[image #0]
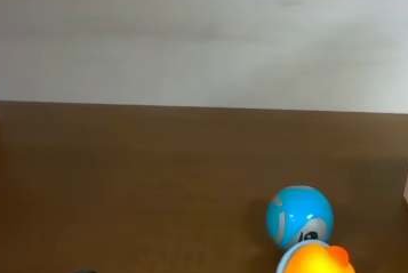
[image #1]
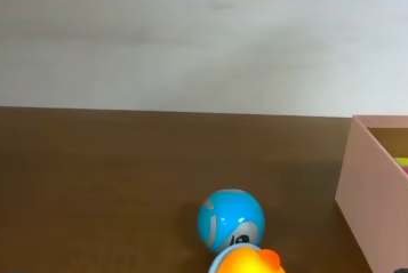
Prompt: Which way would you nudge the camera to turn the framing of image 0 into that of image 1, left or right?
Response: Right

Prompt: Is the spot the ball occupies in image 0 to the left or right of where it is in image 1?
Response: Right

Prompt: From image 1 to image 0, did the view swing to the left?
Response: Yes

